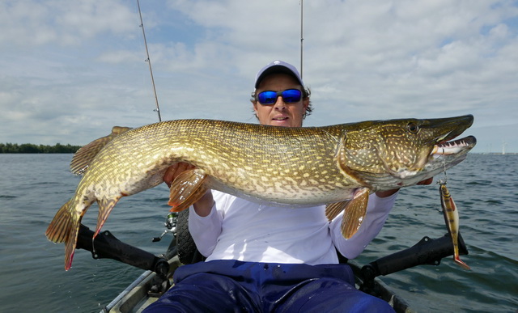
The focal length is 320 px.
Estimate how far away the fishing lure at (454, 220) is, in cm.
66.1
